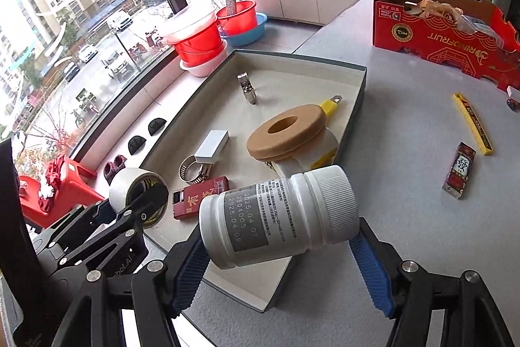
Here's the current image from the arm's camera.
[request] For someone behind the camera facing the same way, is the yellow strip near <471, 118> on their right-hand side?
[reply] yes
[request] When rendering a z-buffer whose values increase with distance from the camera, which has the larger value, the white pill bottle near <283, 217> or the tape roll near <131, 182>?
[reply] the tape roll
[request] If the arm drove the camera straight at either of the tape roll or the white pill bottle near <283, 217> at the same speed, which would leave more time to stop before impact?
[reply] the tape roll
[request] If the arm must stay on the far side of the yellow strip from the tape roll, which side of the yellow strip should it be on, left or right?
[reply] right
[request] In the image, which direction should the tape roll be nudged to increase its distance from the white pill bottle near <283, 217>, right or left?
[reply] left
